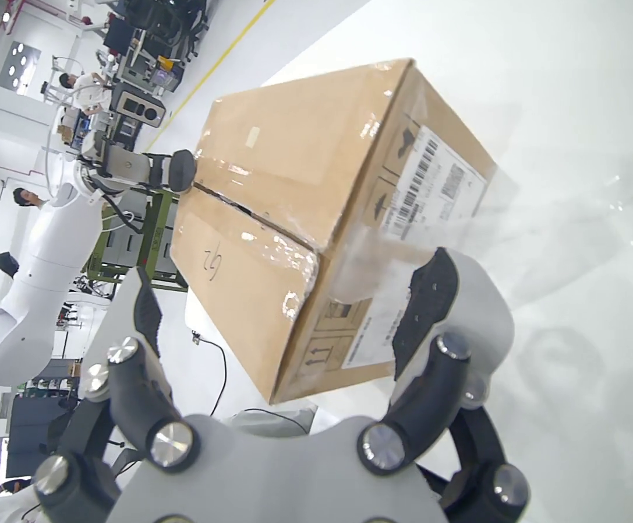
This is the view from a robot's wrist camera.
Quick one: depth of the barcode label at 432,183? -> That's 21 centimeters.
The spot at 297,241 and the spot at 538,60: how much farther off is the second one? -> About 5 centimeters.
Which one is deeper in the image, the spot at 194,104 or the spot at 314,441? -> The spot at 194,104 is farther.
